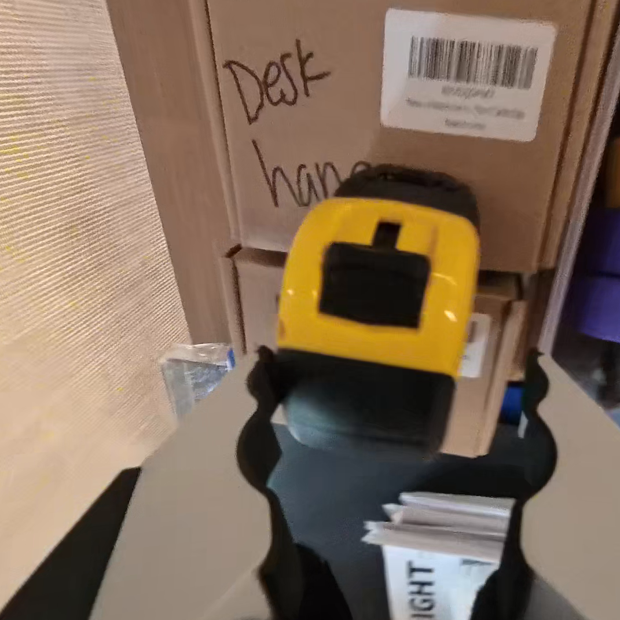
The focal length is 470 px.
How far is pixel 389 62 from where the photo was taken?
157 mm

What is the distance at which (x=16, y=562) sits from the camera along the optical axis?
1.058 ft

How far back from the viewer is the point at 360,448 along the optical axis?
12.6cm

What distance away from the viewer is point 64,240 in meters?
0.380

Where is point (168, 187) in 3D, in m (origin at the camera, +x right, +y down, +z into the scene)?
(-0.077, -0.067, 0.326)

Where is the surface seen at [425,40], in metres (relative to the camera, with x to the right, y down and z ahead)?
(0.037, -0.077, 0.151)

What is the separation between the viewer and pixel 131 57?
0.304 m

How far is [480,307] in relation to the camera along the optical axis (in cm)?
17.7

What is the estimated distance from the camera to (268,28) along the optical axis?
0.546ft

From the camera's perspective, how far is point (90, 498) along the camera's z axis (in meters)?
0.382

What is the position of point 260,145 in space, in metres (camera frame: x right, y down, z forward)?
(-0.012, -0.053, 0.180)

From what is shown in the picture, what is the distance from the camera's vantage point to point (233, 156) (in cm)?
18.5
